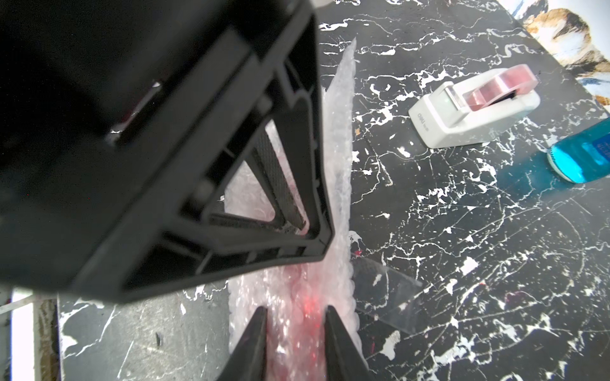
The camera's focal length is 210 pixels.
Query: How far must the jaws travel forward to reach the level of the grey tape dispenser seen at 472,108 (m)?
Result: 0.159 m
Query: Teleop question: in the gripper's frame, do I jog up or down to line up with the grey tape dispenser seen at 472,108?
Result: Up
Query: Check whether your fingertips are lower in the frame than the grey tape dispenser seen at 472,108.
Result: Yes
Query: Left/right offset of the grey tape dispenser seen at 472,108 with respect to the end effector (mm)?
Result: Right by 169 mm
